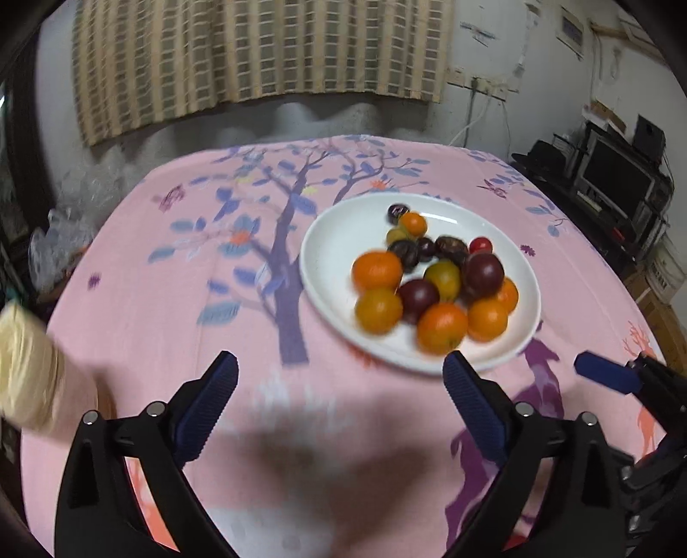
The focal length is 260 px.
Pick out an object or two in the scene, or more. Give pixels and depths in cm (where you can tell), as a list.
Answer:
- white plate (335, 258): 27.4 cm
- TV stand (588, 208)
- dark plum (483, 273): 19.4 cm

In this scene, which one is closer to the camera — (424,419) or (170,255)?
(424,419)

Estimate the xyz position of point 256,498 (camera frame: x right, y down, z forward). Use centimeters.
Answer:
(-5.5, 14.5, 12.6)

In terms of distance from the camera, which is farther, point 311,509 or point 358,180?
point 358,180

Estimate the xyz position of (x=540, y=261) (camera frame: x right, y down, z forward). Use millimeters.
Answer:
(290, -31, 300)

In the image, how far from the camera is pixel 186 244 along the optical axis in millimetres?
289

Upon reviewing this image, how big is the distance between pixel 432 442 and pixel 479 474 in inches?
1.95

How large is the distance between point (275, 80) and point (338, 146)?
1.414 feet

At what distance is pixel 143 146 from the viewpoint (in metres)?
0.732

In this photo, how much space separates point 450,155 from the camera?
541mm

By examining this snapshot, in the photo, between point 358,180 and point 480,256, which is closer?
point 480,256

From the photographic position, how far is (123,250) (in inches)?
10.74

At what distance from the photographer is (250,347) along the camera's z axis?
20.7 cm

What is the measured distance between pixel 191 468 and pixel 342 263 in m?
0.235

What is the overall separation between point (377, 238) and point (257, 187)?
20.8 centimetres

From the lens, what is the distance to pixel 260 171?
41.6 cm

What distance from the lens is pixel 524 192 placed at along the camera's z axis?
447 millimetres

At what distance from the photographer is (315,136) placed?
0.903 meters
